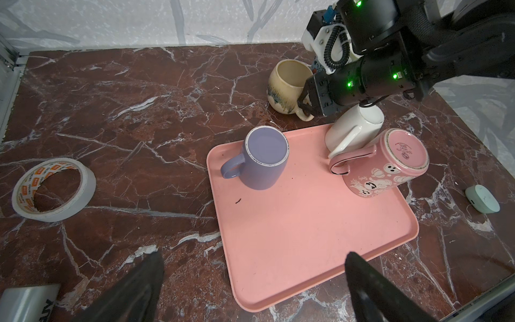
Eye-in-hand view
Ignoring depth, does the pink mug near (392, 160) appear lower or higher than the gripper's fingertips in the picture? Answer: The pink mug near (392, 160) is higher in the picture.
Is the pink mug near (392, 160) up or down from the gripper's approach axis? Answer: Move the gripper down.
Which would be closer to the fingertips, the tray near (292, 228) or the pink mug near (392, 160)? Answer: The tray — that one's closer.
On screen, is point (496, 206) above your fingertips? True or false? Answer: True.
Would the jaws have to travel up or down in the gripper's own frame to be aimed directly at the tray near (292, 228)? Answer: The gripper should go down.
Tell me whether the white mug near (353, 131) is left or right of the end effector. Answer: Looks like right.
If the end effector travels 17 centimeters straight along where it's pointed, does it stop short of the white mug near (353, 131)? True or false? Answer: true
